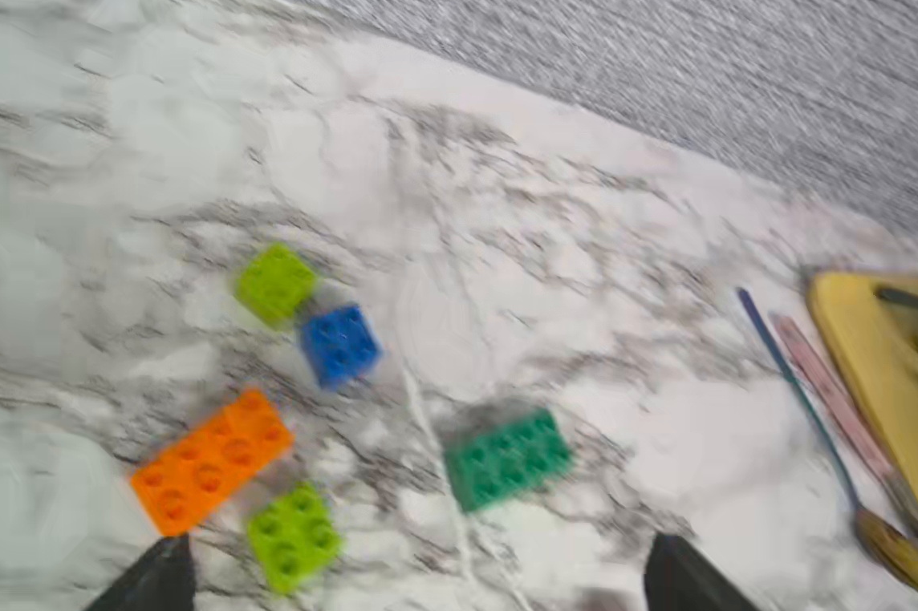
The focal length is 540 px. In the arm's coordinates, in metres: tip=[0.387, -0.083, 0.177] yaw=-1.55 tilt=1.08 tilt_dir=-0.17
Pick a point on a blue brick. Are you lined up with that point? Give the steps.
Blue brick: at (339, 341)
Where the gripper would land, going straight down: (274, 603)
Gap right in the image ~ 0.015 m
Gap up in the image ~ 0.107 m
Image right, in the arm's axes = (cos(yaw), sin(yaw)) = (cos(-1.55), sin(-1.55)) = (0.021, -1.000)
Image up, in the arm's axes = (-sin(yaw), cos(yaw)) = (1.000, 0.021)
Move = gap right * image right + gap up * image up = 0.015 * (0.021, -1.000) + 0.107 * (1.000, 0.021) = (0.107, -0.013) m
New position = tip + move = (0.387, -0.083) + (0.107, -0.013) = (0.494, -0.096) m
Length of the move = sqrt(0.107**2 + (-0.013)**2) = 0.108 m
Lined up (within 0.02 m)? 0.108 >= 0.02, so no
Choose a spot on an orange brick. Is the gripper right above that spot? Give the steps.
Orange brick: at (215, 459)
Where the gripper would land, going straight down: (274, 603)
Gap right in the image ~ -0.034 m
Gap up in the image ~ 0.050 m
Image right, in the arm's axes = (cos(yaw), sin(yaw)) = (cos(-1.55), sin(-1.55)) = (0.021, -1.000)
Image up, in the arm's axes = (-sin(yaw), cos(yaw)) = (1.000, 0.021)
Move = gap right * image right + gap up * image up = -0.034 * (0.021, -1.000) + 0.050 * (1.000, 0.021) = (0.049, 0.035) m
New position = tip + move = (0.387, -0.083) + (0.049, 0.035) = (0.436, -0.048) m
Length of the move = sqrt(0.049**2 + 0.035**2) = 0.060 m
Lined up (within 0.02 m)? 0.060 >= 0.02, so no
